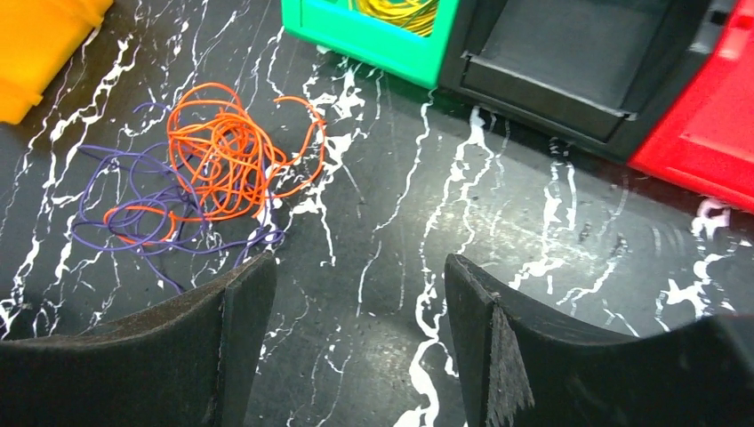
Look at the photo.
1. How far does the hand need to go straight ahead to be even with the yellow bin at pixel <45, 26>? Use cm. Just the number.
24.8
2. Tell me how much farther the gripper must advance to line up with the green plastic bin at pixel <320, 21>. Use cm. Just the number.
18.5
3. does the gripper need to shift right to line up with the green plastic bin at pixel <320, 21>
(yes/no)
no
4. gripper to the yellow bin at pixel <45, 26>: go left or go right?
left
